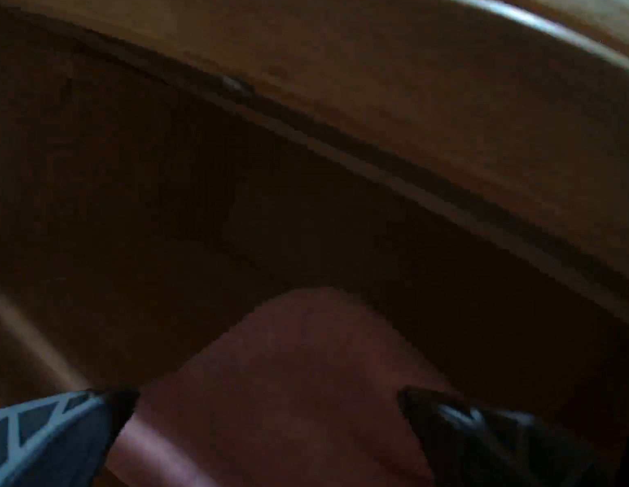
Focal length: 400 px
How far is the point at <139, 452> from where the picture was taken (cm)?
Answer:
14.5 cm.
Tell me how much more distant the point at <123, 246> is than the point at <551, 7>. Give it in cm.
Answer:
24.1 cm.
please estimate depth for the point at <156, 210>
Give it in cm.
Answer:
34.1 cm.
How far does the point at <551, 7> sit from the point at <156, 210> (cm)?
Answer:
32.6 cm.
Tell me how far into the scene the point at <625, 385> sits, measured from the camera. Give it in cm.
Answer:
25.4 cm.
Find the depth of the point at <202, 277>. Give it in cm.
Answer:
33.3 cm.
